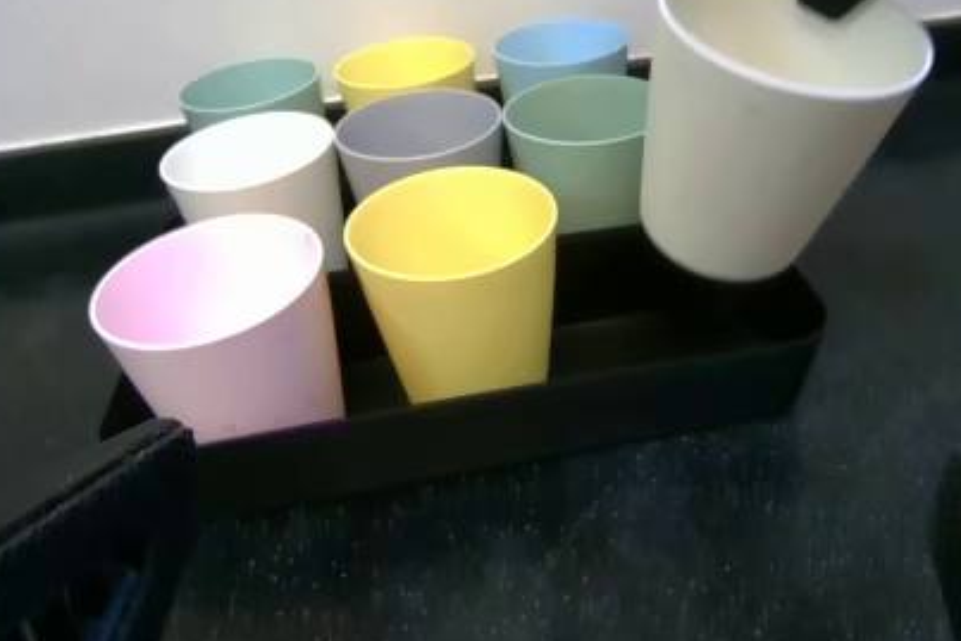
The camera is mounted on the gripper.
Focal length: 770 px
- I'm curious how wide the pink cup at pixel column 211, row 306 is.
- about 69 mm
